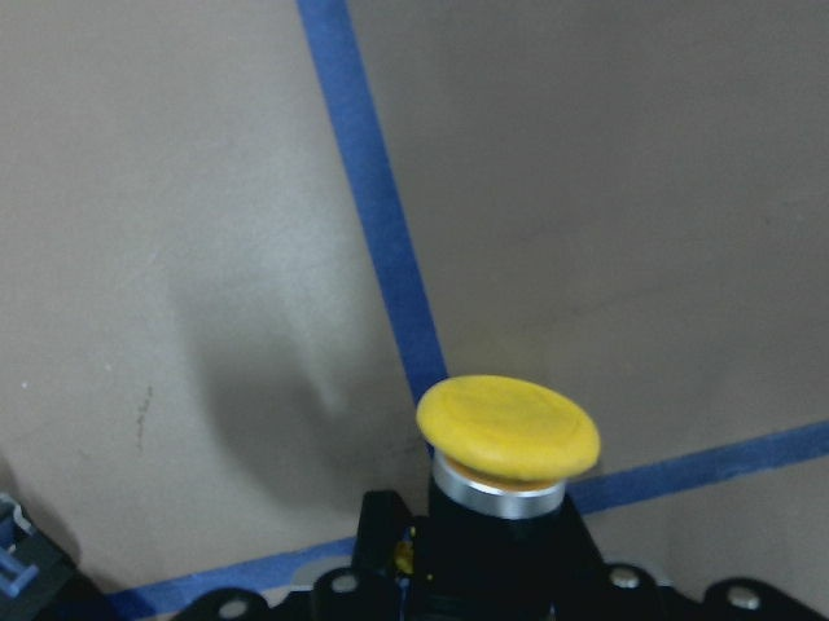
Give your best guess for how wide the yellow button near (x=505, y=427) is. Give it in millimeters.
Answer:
Roughly 39 millimetres
